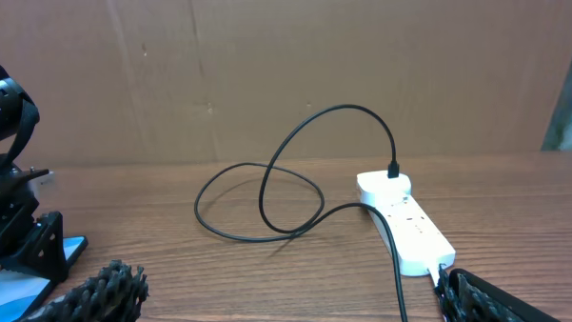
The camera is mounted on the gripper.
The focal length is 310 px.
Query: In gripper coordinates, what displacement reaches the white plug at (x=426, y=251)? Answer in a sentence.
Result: Move the gripper 5.4 in to the right, 5.7 in down and 7.6 in forward.
